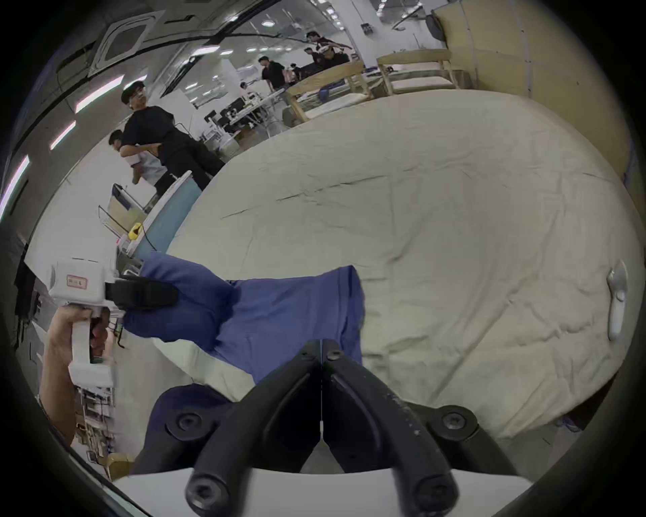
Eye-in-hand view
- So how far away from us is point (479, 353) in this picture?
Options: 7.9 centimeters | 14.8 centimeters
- 14.8 centimeters
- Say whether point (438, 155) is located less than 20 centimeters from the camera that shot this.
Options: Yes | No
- No
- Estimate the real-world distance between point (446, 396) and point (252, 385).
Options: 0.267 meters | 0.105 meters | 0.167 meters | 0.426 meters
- 0.267 meters
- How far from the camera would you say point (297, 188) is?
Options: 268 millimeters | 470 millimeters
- 470 millimeters
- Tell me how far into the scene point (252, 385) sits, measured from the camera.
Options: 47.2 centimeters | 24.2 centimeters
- 24.2 centimeters
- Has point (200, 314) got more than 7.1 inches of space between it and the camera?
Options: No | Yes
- Yes
